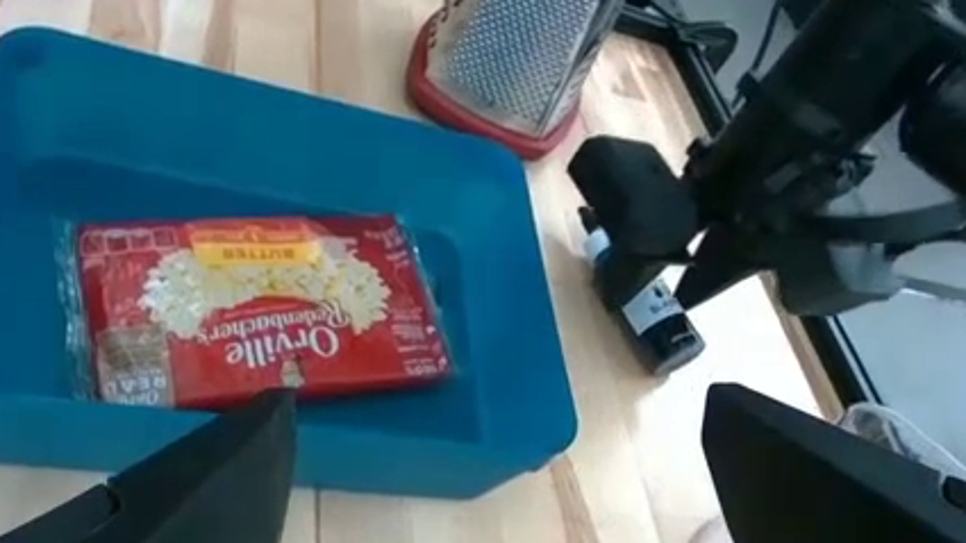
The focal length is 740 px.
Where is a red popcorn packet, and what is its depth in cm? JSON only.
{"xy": [228, 307], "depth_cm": 33.3}
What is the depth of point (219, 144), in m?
0.380
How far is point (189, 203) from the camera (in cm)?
38.3
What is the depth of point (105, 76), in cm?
34.2
